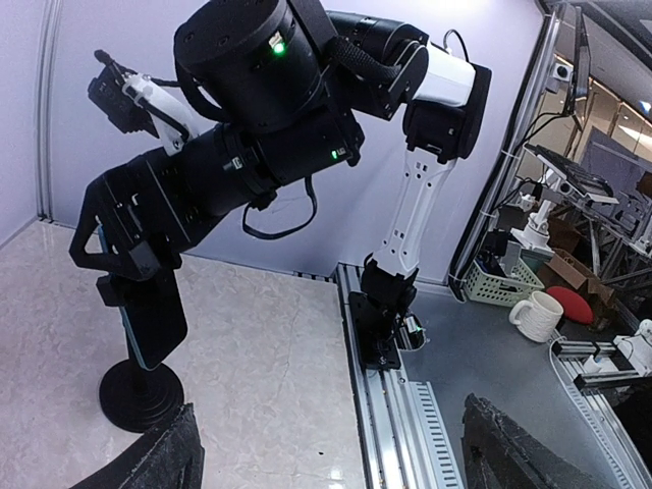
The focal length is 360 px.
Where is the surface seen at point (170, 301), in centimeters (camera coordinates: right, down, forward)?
(-13.7, 4.9, 29.4)

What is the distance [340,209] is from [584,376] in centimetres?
65.5

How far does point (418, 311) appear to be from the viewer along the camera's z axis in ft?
2.388

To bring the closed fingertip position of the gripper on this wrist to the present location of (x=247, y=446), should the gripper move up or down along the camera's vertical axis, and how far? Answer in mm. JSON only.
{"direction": "down", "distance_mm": 191}

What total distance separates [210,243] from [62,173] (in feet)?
1.322

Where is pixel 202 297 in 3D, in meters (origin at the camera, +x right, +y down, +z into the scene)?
(-0.217, 0.091, 0.599)

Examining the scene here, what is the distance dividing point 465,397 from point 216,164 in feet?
1.757

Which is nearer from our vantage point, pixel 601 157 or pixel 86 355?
pixel 86 355

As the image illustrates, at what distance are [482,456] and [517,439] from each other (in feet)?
0.061

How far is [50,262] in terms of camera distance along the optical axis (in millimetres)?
541

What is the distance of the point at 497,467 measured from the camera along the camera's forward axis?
0.072 meters

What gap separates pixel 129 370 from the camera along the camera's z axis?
40.7cm

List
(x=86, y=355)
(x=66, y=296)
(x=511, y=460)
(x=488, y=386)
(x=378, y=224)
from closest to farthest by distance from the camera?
(x=511, y=460) → (x=86, y=355) → (x=66, y=296) → (x=488, y=386) → (x=378, y=224)

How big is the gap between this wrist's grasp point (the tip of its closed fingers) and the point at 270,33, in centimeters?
15.9

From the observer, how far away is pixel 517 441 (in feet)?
0.215

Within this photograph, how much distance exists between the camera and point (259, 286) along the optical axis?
67.2cm

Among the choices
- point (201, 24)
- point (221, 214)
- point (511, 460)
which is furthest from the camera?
point (221, 214)

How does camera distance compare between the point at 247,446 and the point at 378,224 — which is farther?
the point at 378,224

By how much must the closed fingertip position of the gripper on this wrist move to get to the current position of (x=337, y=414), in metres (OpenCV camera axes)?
(0.013, 0.181, 0.365)

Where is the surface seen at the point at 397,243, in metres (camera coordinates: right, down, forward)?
(0.105, -0.002, 0.527)

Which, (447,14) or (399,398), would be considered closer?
(399,398)

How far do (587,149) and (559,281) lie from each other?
2068mm

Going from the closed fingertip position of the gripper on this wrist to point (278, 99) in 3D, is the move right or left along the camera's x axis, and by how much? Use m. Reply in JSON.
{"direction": "left", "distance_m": 0.026}

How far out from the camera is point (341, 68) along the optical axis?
18.7 centimetres

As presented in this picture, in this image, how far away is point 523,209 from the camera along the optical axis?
1.223m

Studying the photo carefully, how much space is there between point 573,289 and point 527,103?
96.93 inches

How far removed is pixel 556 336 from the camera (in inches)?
30.50
